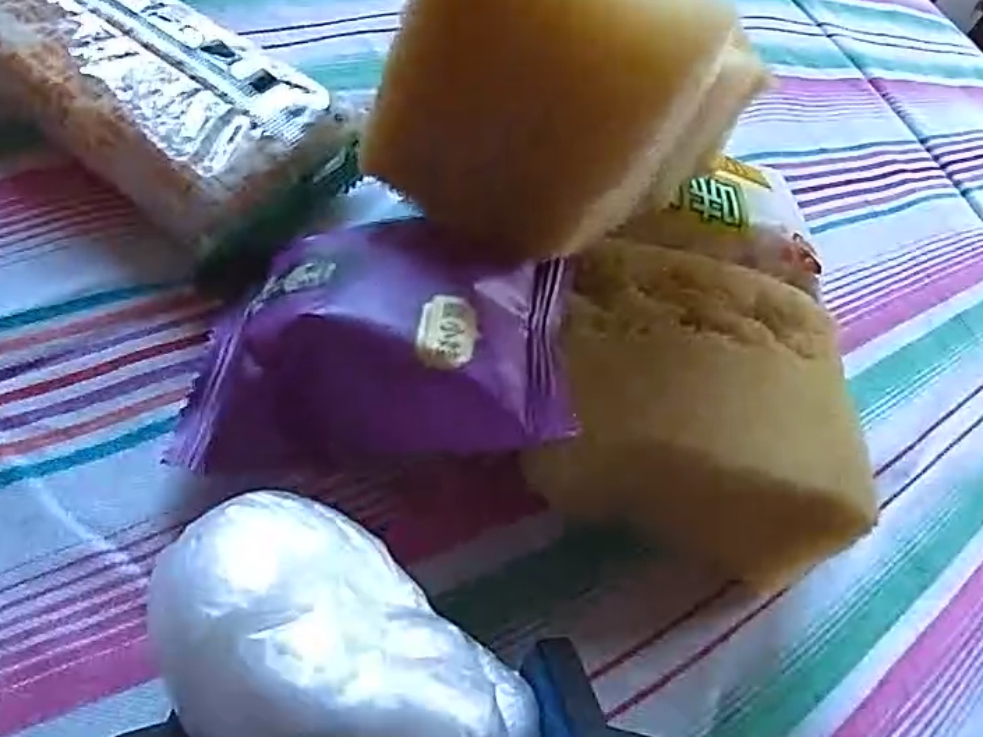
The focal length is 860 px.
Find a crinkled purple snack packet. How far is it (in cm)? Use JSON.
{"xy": [384, 344], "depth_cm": 12.4}
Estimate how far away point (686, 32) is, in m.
0.114
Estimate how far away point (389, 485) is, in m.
0.149
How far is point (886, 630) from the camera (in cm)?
16.4
